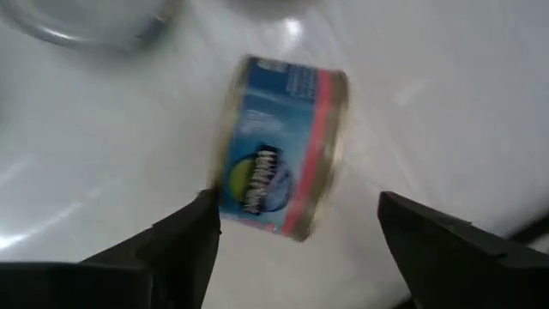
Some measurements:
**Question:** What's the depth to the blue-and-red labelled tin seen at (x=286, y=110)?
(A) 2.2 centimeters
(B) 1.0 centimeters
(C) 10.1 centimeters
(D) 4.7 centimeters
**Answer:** C

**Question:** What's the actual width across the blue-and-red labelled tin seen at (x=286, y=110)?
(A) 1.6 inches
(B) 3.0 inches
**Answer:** A

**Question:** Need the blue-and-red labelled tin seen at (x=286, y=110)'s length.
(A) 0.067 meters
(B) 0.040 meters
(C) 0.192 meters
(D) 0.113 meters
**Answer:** A

